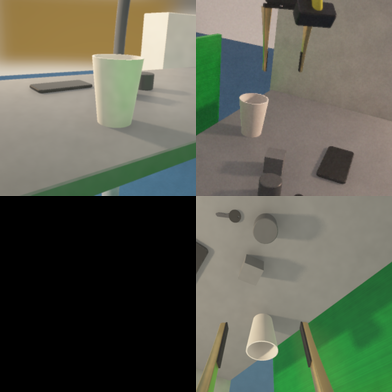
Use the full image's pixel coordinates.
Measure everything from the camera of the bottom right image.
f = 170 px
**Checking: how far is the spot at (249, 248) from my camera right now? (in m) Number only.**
0.380

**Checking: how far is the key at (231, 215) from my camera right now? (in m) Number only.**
0.332

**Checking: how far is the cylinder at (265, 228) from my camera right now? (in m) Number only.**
0.321

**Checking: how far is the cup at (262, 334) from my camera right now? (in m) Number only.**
0.426

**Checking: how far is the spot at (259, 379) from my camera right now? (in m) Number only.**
2.204

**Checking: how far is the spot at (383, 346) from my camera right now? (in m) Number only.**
0.632

